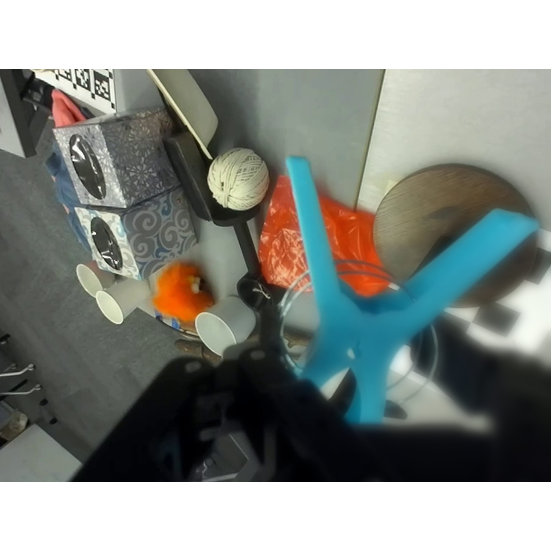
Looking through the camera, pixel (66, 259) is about 296 cm away.
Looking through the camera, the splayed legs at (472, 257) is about 16 cm away.
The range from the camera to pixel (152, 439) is 9 cm.
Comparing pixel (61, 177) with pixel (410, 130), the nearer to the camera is pixel (410, 130).
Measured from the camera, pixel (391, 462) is 9 cm away.
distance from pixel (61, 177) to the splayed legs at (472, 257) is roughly 80 cm
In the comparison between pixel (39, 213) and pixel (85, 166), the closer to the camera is pixel (85, 166).
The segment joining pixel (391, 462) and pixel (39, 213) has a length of 324 cm.
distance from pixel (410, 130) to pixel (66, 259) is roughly 299 cm
